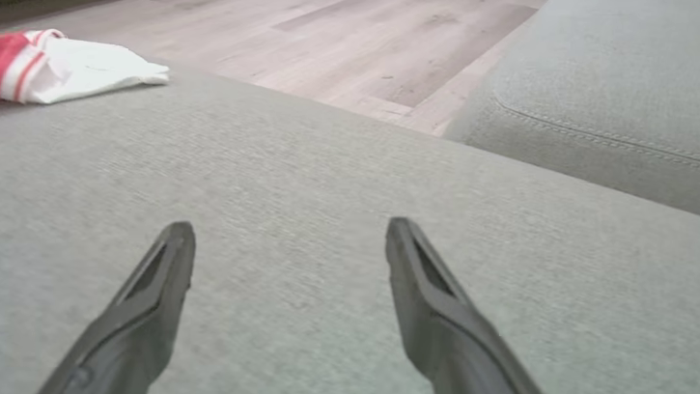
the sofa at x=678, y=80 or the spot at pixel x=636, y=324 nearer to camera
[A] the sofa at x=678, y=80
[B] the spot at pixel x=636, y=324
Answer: B
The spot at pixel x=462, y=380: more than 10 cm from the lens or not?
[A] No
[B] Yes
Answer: A
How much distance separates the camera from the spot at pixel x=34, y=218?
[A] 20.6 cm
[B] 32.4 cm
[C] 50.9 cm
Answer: A
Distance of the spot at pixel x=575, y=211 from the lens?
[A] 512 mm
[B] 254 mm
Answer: B
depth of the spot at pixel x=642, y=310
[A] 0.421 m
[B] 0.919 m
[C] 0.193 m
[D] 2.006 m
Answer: C
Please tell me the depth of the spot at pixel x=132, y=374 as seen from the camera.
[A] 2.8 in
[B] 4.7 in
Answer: A
